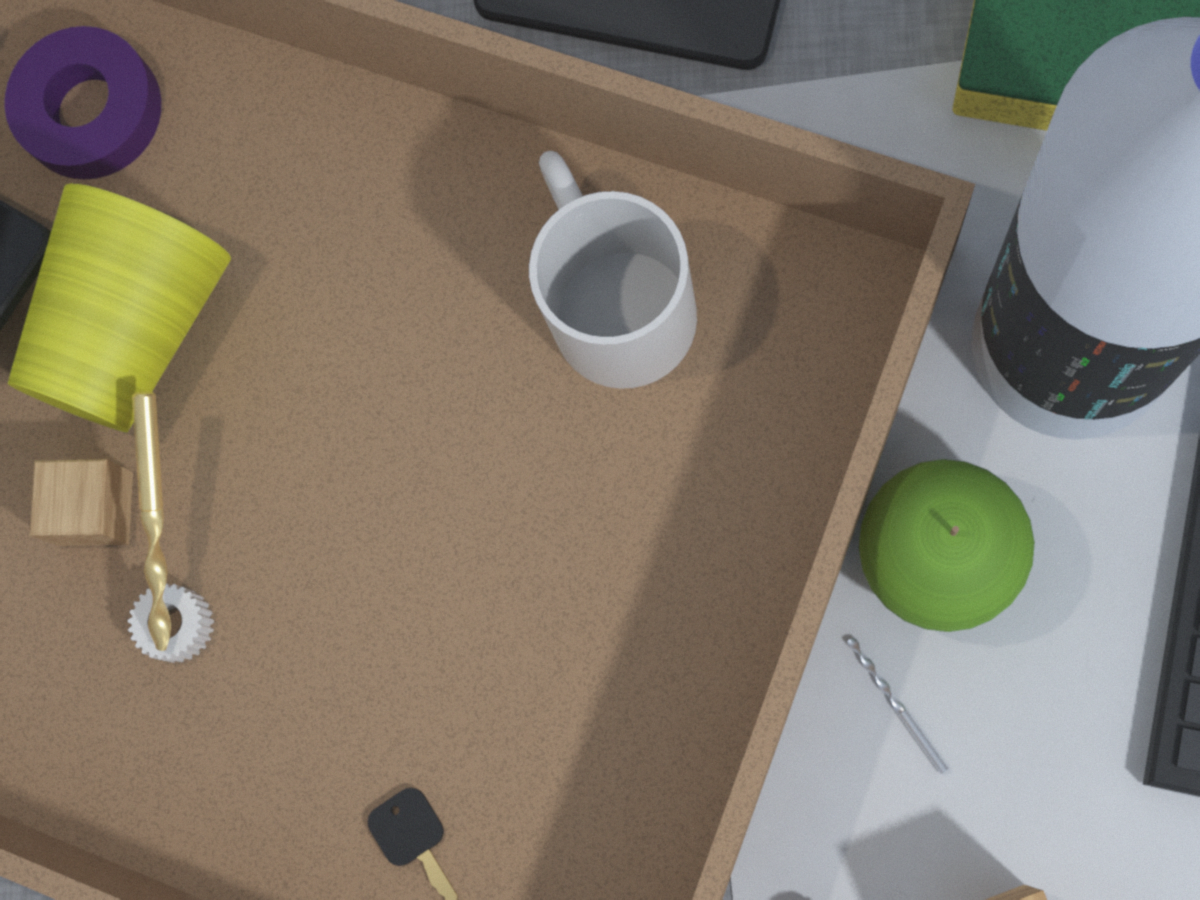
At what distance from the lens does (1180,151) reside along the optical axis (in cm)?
49.8

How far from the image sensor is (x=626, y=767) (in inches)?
29.40

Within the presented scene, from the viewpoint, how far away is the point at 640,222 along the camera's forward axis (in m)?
0.741

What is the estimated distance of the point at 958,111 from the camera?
787 mm

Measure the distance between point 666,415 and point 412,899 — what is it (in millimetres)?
239

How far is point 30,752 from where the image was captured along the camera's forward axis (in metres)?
0.775

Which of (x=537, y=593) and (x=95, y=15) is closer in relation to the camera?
(x=537, y=593)

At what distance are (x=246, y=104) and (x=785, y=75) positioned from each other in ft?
0.842

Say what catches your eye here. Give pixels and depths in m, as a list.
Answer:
- cup (111, 304): 0.740 m
- block (81, 502): 0.761 m

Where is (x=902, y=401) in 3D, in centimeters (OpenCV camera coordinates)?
(13.5, -2.2, 76.9)

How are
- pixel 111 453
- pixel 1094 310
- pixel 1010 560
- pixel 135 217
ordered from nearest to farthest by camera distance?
pixel 1094 310 → pixel 1010 560 → pixel 135 217 → pixel 111 453

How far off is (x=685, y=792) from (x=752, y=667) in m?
0.061

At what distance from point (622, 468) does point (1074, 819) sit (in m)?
0.244

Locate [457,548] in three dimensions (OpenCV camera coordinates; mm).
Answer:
(-64, 44, 774)

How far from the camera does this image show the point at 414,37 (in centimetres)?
75.8

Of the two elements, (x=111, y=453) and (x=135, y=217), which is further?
(x=111, y=453)

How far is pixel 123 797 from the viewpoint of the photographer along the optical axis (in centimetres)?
76.7

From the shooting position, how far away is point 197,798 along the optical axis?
30.05 inches
